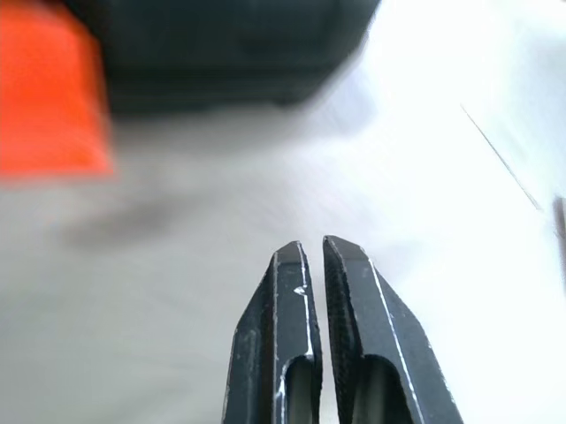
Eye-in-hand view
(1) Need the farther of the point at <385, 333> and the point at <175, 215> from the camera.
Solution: The point at <175, 215>.
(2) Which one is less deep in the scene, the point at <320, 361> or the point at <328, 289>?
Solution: The point at <320, 361>.
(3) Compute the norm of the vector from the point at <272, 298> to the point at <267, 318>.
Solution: 0.4 cm.
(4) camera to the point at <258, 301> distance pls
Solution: 7.0 cm.
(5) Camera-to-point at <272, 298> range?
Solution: 6.8 cm.
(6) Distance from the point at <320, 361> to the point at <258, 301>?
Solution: 1.6 cm.
